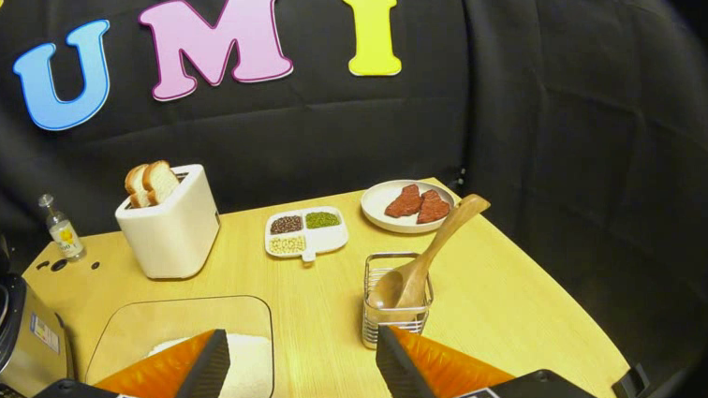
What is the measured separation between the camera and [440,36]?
0.806m

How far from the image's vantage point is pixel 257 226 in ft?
2.069

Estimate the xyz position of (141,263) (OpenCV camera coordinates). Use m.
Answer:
(-0.381, 0.137, 0.434)

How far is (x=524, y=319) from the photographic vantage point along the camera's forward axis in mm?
348

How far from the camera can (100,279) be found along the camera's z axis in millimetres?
450

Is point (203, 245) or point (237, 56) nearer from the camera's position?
point (203, 245)

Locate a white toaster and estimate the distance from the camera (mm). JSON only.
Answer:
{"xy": [170, 228], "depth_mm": 418}

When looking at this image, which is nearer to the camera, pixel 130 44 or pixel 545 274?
pixel 545 274

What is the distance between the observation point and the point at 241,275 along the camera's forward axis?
0.479m

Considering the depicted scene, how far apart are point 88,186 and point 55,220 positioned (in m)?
0.175

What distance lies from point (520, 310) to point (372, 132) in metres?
0.656

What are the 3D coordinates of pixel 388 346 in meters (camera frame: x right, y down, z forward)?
(0.019, 0.077, 0.124)

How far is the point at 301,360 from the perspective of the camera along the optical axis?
0.325 m

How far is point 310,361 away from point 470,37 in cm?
111.0

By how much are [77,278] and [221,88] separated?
640 millimetres

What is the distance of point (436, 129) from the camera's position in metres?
0.935

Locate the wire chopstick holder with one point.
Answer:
(395,316)

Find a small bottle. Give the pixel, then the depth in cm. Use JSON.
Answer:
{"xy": [61, 228], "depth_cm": 44.3}

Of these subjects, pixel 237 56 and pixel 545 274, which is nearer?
pixel 545 274

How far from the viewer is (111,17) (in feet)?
1.408

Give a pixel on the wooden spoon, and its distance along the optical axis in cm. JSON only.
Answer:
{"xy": [437, 246], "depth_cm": 33.5}
